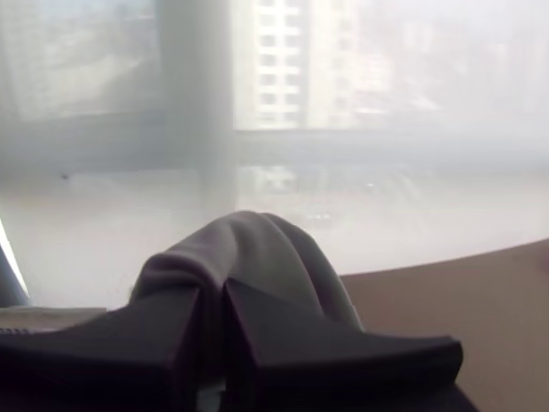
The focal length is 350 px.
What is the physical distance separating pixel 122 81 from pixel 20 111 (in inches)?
9.18

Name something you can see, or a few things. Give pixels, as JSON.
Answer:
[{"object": "grey shirt", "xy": [256, 251]}]

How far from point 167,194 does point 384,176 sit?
19.37 inches

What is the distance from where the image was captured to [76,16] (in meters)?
0.467

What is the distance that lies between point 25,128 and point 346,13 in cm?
67.0

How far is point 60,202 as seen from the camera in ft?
2.194

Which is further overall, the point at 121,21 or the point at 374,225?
the point at 374,225

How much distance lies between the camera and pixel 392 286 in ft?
2.143

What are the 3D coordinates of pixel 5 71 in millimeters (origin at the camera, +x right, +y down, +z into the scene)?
(-509, -265, 484)

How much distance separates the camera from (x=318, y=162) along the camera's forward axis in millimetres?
730

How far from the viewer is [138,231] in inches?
29.39

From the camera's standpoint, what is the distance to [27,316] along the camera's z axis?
20.75 inches

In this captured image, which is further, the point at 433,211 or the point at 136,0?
the point at 433,211

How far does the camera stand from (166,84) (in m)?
0.577

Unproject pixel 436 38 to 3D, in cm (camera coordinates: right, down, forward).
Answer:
(34.9, -33.3, 60.1)

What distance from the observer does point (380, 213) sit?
0.836m

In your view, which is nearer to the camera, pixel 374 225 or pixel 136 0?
pixel 136 0

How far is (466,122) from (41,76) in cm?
92.7
